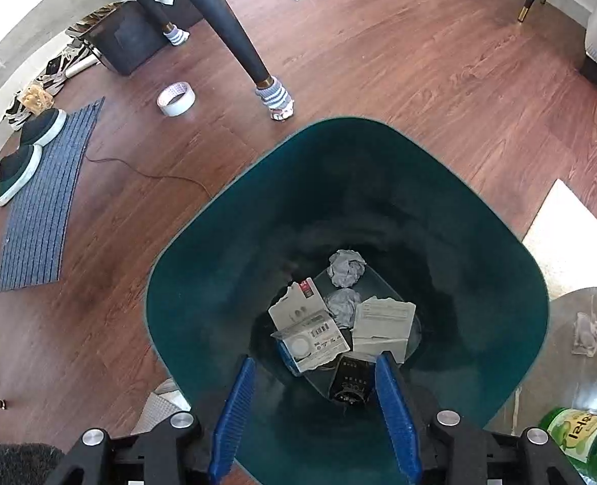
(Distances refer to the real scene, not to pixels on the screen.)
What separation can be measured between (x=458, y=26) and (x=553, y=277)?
0.710 metres

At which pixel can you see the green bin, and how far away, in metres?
(224,220), 0.227 metres

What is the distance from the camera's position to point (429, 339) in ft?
1.219

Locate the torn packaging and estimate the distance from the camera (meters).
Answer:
[384, 324], 0.373 meters

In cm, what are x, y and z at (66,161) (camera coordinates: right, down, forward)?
(-65.2, -24.8, 68.5)

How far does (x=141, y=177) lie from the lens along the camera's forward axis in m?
0.598

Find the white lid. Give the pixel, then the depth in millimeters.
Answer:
(301, 345), 396 millimeters

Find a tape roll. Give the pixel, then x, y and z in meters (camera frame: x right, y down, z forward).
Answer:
(175, 99), at (-0.283, -0.338, 0.632)

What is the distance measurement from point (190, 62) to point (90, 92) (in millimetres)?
405

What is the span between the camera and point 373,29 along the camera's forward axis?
0.653 m

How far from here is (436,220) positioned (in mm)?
237

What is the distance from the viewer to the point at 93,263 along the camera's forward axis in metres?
0.554

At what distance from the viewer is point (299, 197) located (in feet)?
0.924

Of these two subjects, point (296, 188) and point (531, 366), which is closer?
point (531, 366)

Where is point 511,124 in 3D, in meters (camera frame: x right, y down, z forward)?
(0.433, -0.261, 0.506)

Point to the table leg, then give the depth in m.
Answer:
(234,36), 0.392 m

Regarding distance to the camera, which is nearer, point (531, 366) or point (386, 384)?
point (386, 384)

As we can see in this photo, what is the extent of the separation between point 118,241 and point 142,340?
0.686 feet

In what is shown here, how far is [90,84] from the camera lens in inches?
31.88

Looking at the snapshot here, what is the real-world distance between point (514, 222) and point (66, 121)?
1.233 m

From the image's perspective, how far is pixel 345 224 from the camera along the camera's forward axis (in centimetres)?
37.6

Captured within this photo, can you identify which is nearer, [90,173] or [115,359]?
[115,359]
